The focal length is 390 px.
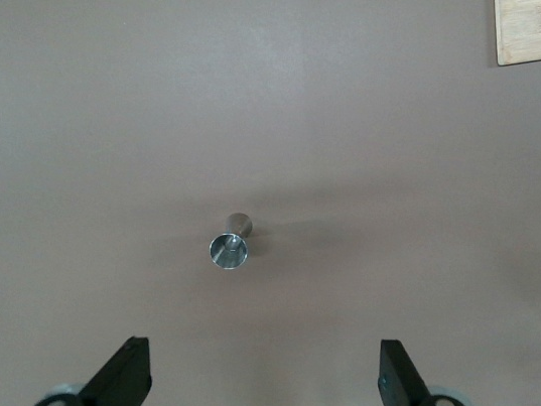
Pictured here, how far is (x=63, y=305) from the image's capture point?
641mm

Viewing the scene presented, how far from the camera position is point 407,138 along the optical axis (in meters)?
0.572

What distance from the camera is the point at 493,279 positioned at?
2.038ft

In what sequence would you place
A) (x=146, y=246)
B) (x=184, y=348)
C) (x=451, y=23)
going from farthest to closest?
(x=184, y=348)
(x=146, y=246)
(x=451, y=23)

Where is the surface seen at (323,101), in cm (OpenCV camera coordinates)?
(7.8, -14.8, 56.2)

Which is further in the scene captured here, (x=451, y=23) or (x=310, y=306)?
(x=310, y=306)

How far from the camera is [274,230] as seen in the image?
0.607 m

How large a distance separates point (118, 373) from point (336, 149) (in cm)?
49.3

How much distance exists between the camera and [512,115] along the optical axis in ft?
1.838

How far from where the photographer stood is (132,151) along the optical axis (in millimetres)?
582

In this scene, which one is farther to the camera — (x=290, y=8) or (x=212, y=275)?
(x=212, y=275)

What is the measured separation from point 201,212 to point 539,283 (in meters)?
0.564

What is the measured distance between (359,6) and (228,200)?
336 mm

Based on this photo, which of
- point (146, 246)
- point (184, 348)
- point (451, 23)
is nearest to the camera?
point (451, 23)

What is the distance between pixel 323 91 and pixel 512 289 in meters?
0.451

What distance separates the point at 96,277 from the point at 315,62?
470 mm

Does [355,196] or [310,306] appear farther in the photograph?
[310,306]

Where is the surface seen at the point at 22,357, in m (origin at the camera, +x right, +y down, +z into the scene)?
(-0.406, 0.253, 0.662)

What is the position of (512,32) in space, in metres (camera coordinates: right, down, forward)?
(0.336, -0.237, 0.517)

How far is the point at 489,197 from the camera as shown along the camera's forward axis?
0.590m

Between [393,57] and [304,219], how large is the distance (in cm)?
26.9

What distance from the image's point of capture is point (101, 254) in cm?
62.0

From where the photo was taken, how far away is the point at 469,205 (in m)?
0.593
